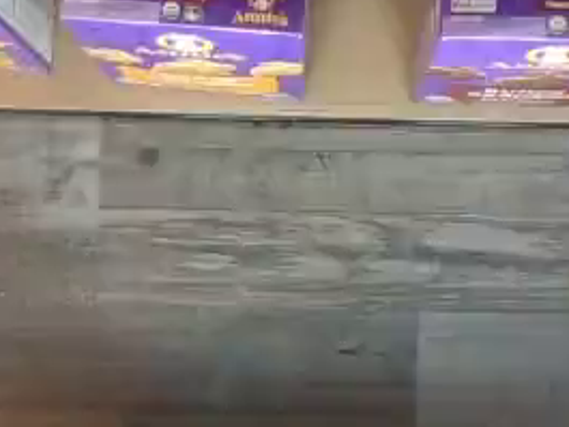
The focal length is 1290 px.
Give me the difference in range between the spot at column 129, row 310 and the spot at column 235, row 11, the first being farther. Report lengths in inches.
10.2
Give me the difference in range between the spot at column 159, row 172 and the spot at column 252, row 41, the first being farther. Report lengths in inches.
9.6
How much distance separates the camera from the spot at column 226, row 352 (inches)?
39.2
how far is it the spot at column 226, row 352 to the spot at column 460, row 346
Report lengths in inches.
7.1
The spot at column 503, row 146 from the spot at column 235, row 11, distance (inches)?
13.2
